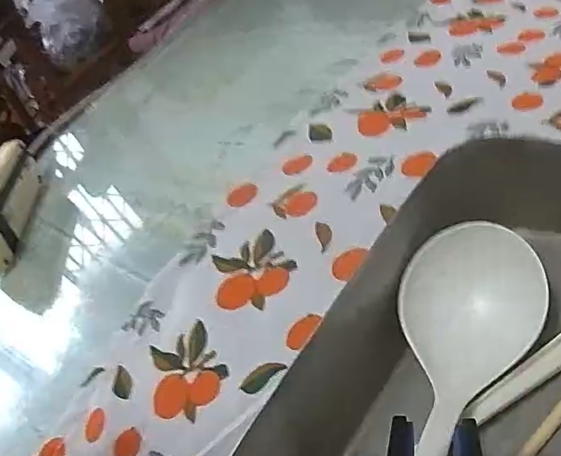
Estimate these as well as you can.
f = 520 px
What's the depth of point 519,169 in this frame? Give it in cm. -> 19.0 cm
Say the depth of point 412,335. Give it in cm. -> 18.8 cm
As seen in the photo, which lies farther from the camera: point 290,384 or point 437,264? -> point 437,264
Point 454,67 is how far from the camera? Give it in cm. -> 34.9 cm
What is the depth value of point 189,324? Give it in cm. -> 28.9 cm
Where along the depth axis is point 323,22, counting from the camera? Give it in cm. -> 53.6 cm
